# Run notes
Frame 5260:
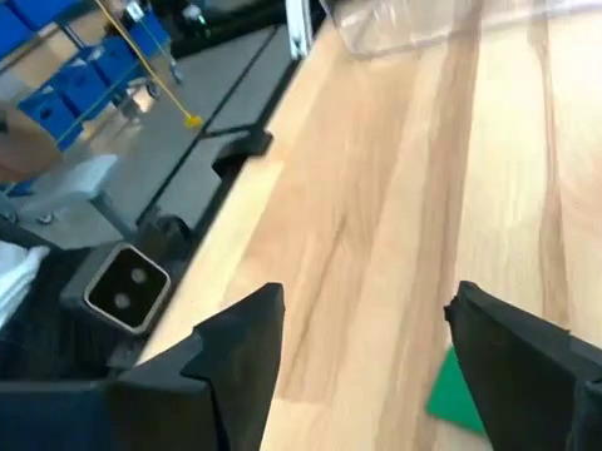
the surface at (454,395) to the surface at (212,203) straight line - 236 mm
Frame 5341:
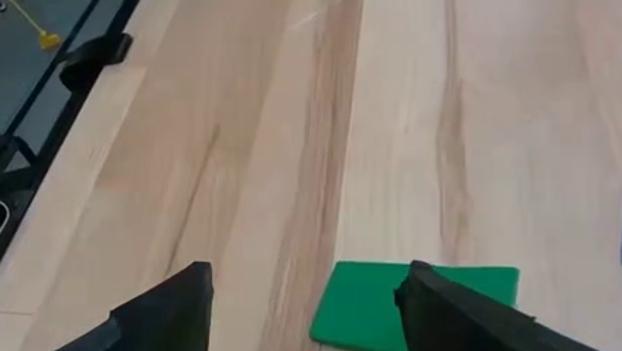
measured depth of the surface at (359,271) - 158 mm
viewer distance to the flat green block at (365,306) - 149 mm
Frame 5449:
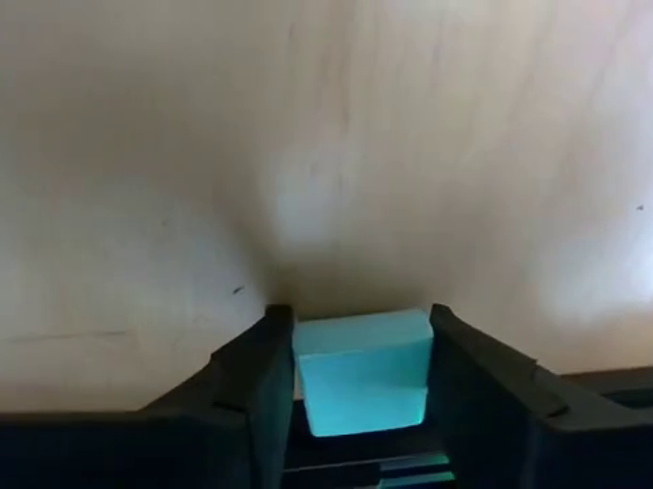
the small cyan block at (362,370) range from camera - 94 mm
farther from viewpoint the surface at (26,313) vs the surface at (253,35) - the surface at (26,313)
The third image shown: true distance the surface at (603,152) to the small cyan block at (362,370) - 65 mm
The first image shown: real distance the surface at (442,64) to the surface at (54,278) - 636 mm
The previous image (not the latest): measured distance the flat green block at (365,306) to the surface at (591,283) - 67 mm
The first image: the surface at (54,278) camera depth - 658 mm
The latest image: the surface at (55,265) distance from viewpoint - 85 mm
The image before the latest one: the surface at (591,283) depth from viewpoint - 142 mm
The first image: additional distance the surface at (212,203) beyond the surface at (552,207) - 145 mm
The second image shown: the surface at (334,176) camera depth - 195 mm
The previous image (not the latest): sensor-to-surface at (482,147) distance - 182 mm
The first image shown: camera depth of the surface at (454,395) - 153 mm
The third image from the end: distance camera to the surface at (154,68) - 3288 mm
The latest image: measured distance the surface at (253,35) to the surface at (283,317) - 56 mm
